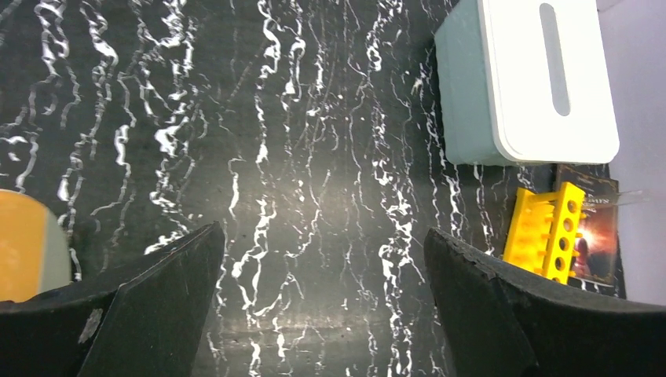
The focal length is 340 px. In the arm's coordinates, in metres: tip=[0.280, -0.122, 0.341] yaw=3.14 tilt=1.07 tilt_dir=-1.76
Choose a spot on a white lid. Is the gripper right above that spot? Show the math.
White lid: pixel (554, 119)
Going straight down, the gripper lands at: (244, 242)
Offset right in the image ≈ 0.383 m
Offset up in the image ≈ 0.163 m
Image right, in the arm's axes = (cos(yaw), sin(yaw)) = (cos(3.14), sin(3.14)) = (-1.000, 0.002)
Image up, in the arm's axes = (-sin(yaw), cos(yaw)) = (-0.002, -1.000)
Move = offset right * image right + offset up * image up = 0.383 * (-1.000, 0.002) + 0.163 * (-0.002, -1.000) = (-0.383, -0.162) m
Goal = tip + move = (0.280, -0.122) + (-0.383, -0.162) = (-0.103, -0.284) m
Distance to move = sqrt((-0.383)^2 + (-0.162)^2) = 0.416 m
Lined up (within 0.02 m)? 0.416 >= 0.02, so no
